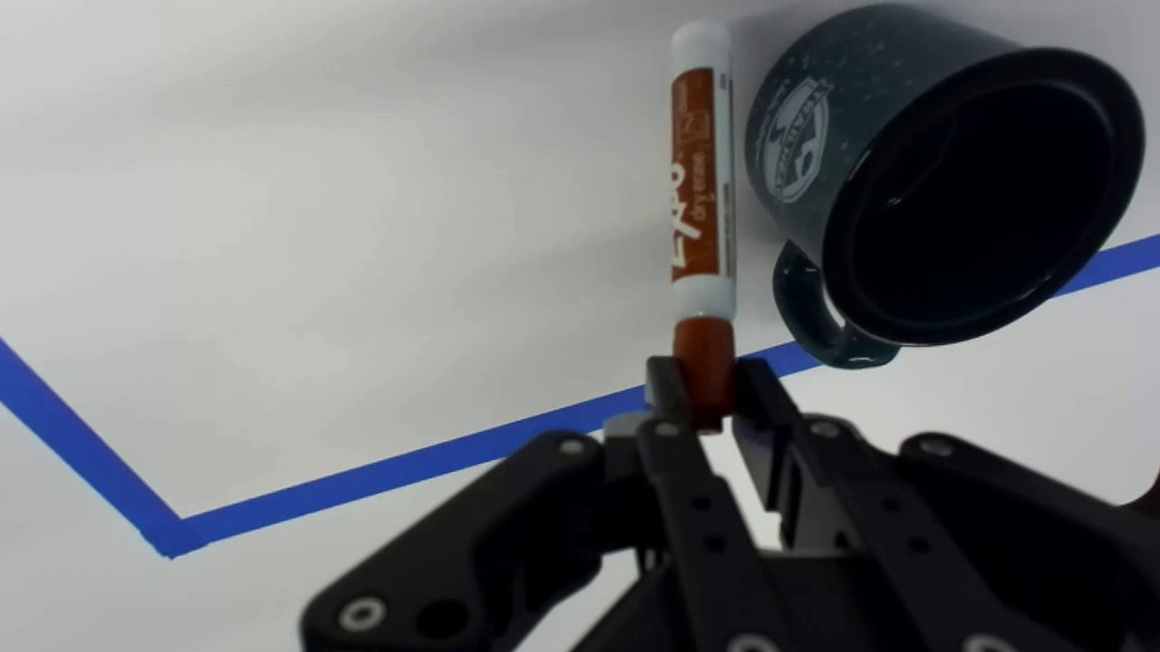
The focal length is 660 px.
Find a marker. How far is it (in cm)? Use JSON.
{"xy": [702, 42], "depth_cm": 19.1}
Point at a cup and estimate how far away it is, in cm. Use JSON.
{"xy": [944, 141], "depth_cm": 27.4}
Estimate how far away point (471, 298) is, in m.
0.30
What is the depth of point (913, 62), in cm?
19.9
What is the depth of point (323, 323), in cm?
30.0
